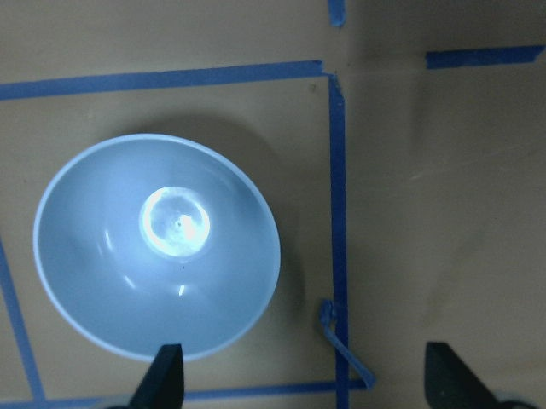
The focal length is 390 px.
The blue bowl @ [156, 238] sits 27 centimeters from the camera.
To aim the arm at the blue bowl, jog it 9 centimeters to the left and 2 centimeters up.
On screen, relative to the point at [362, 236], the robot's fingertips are lower.
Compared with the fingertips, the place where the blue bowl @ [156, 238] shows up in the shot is higher.
